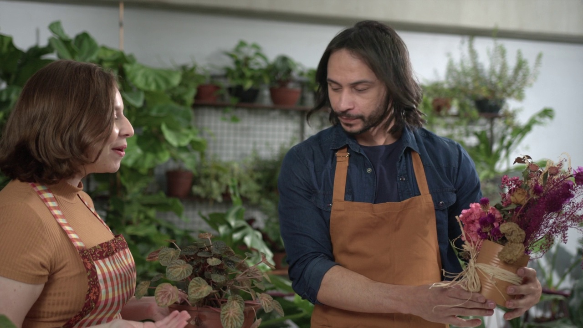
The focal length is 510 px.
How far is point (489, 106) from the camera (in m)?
4.367
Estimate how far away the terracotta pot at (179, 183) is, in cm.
384.8
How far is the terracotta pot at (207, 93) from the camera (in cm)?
395.1
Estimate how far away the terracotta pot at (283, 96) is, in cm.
403.5
